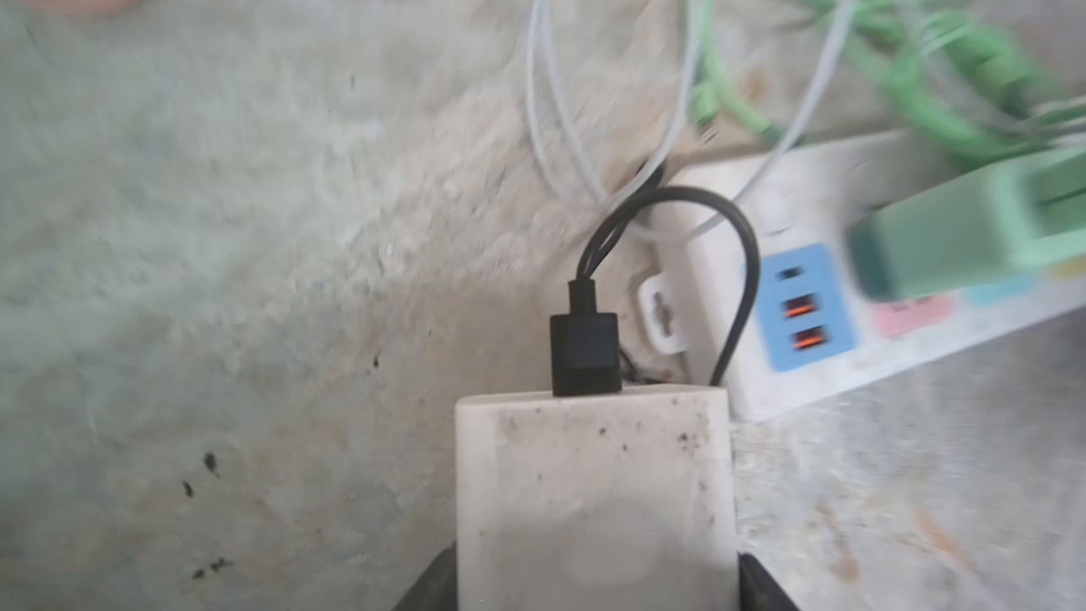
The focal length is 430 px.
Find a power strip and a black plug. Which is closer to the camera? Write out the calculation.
Power strip: pixel (818, 350), depth ≈ 13.8 cm
Black plug: pixel (585, 360), depth ≈ 8.9 cm
Comparison: 8.9 < 13.8
Answer: black plug
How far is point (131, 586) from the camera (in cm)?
11.7
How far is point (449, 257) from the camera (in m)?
0.148
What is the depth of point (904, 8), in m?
0.212
